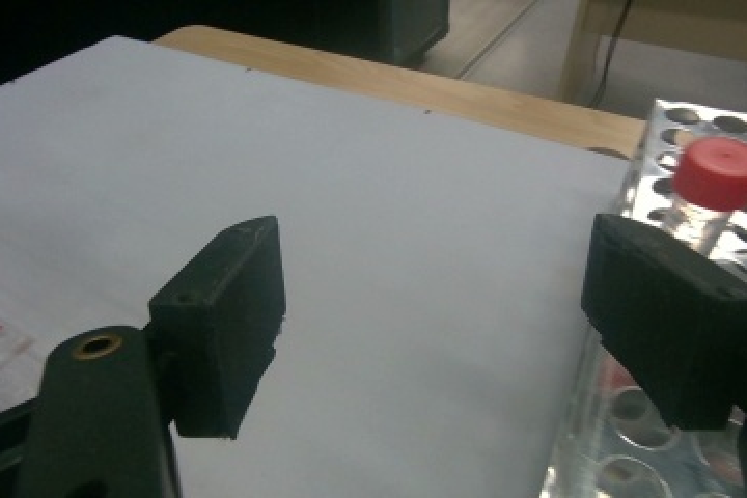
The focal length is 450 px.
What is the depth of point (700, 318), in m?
0.070
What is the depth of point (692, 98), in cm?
172.1
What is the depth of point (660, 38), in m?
1.238
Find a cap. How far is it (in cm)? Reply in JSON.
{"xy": [721, 171], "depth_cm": 11.7}
